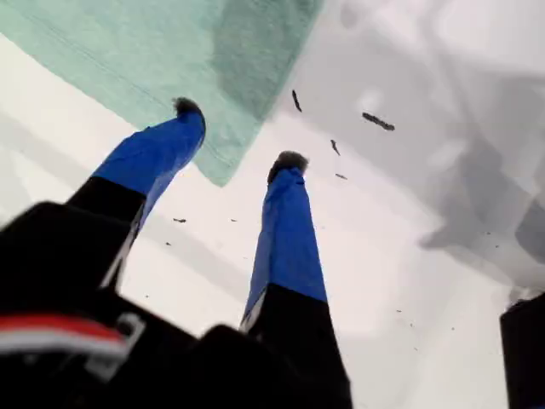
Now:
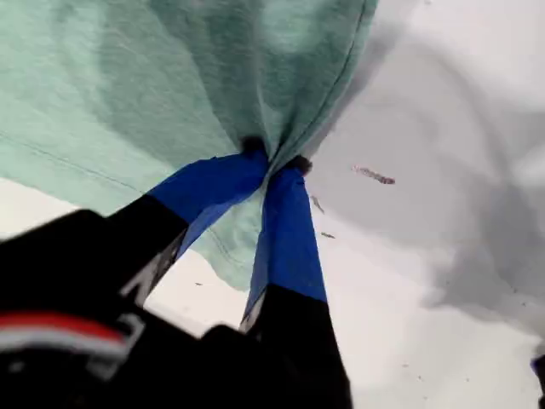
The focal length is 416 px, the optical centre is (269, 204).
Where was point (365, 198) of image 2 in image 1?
[373, 142]
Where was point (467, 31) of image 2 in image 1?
out of view
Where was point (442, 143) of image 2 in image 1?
[435, 95]
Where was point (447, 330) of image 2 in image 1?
[435, 273]
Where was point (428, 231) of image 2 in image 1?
[422, 174]
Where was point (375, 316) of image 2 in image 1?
[375, 258]
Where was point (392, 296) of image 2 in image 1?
[390, 238]
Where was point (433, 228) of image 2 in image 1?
[426, 172]
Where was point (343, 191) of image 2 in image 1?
[356, 135]
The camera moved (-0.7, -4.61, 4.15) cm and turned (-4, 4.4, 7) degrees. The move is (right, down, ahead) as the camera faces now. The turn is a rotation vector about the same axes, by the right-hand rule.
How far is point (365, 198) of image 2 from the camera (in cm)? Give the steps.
In image 1: (373, 142)
Lens distortion: small
Corrected for the turn = (373, 142) rotated by (4, -4.4, -7) degrees = (331, 103)
Shift in y = 103 − 198 = -95 px
Pixels from centre = 103 − 204 = -101 px
Depth = (focal length × move down − pixels from centre × move ahead) / shift = (416 × (-4.61) − (-101) × 4.15) / (-95) = (-1917.76 − (-419.15)) / (-95) = -1498.61 / (-95) = 15.8 cm
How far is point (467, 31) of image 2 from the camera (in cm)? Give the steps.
In image 1: out of view, so can't triangulate
Estimated depth ≈ 11.5 cm
